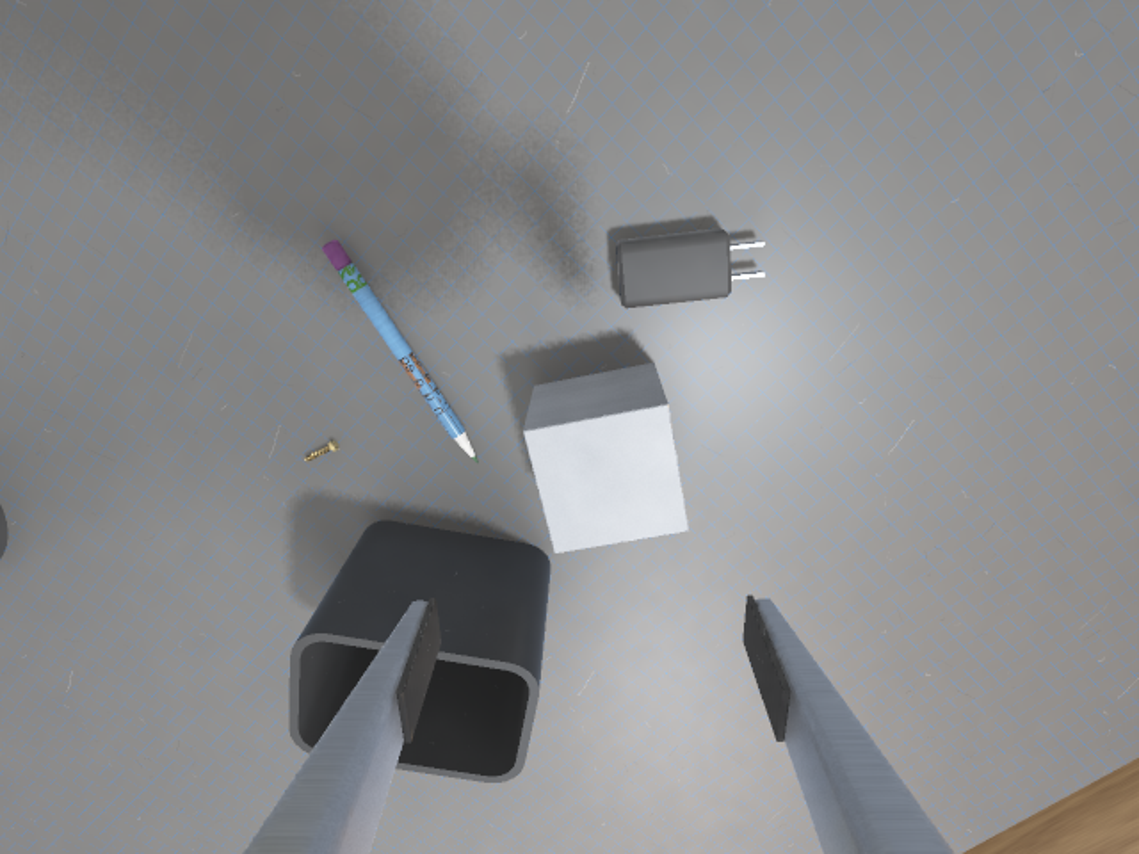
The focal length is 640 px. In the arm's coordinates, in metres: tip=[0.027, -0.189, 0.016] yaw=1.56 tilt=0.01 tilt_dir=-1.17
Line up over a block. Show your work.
Block: at (605, 458)
Where the gripper would land: (589, 432)
Error right in the image ≈ 0.007 m
Error up in the image ≈ -0.011 m
Image right, in the arm's axes = (cos(yaw), sin(yaw)) = (cos(1.56), sin(1.56)) = (0.011, 1.000)
Image up, in the arm's axes = (-sin(yaw), cos(yaw)) = (-1.000, 0.011)
Move = error right × image right + error up × image up = 0.007 × (0.011, 1.000) + (-0.011) × (-1.000, 0.011) = (0.011, 0.007) m
Goal = tip + move = (0.027, -0.189) + (0.011, 0.007) = (0.038, -0.182) m
Distance to move = √(0.011² + 0.007²) = 0.013 m
Already lined up (within 0.02 m)? 0.013 < 0.02, so yes
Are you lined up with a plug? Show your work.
Plug: at (677, 267)
Where the gripper would land: (589, 432)
Error right in the image ≈ 0.037 m
Error up in the image ≈ 0.058 m
Image right, in the arm's axes = (cos(yaw), sin(yaw)) = (cos(1.56), sin(1.56)) = (0.011, 1.000)
Image up, in the arm's axes = (-sin(yaw), cos(yaw)) = (-1.000, 0.011)
Move = error right × image right + error up × image up = 0.037 × (0.011, 1.000) + 0.058 × (-1.000, 0.011) = (-0.058, 0.038) m
Goal = tip + move = (0.027, -0.189) + (-0.058, 0.038) = (-0.031, -0.151) m
Distance to move = √((-0.058)² + 0.038²) = 0.069 m
Lined up (within 0.02 m)? 0.069 ≥ 0.02, so no
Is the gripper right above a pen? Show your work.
Pen: at (397, 344)
Where the gripper would land: (589, 432)
Error right in the image ≈ -0.088 m
Error up in the image ≈ 0.024 m
Image right, in the arm's axes = (cos(yaw), sin(yaw)) = (cos(1.56), sin(1.56)) = (0.011, 1.000)
Image up, in the arm's axes = (-sin(yaw), cos(yaw)) = (-1.000, 0.011)
Move = error right × image right + error up × image up = -0.088 × (0.011, 1.000) + 0.024 × (-1.000, 0.011) = (-0.025, -0.088) m
Goal = tip + move = (0.027, -0.189) + (-0.025, -0.088) = (0.002, -0.277) m
Distance to move = √((-0.025)² + (-0.088)²) = 0.091 m
Lined up (within 0.02 m)? 0.091 ≥ 0.02, so no
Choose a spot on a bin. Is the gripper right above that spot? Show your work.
Bin: at (474, 630)
Where the gripper would land: (589, 432)
Error right in the image ≈ -0.050 m
Error up in the image ≈ -0.085 m
Image right, in the arm's axes = (cos(yaw), sin(yaw)) = (cos(1.56), sin(1.56)) = (0.011, 1.000)
Image up, in the arm's axes = (-sin(yaw), cos(yaw)) = (-1.000, 0.011)
Move = error right × image right + error up × image up = -0.050 × (0.011, 1.000) + (-0.085) × (-1.000, 0.011) = (0.084, -0.051) m
Goal = tip + move = (0.027, -0.189) + (0.084, -0.051) = (0.111, -0.240) m
Distance to move = √(0.084² + (-0.051)²) = 0.098 m
Lined up (within 0.02 m)? 0.098 ≥ 0.02, so no
